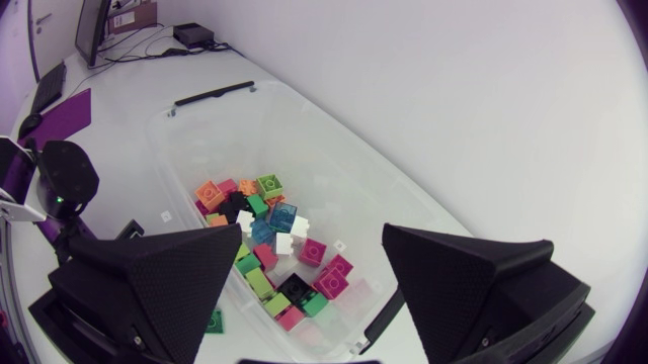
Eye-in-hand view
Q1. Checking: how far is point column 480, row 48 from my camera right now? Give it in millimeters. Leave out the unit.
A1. 298

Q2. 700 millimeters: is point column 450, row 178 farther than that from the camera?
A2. no

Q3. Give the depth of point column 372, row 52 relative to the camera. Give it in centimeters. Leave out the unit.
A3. 45.6

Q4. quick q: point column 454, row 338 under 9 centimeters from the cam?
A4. yes

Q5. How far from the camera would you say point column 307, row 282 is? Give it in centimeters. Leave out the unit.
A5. 29.8

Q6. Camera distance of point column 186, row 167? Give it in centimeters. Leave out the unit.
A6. 26.8

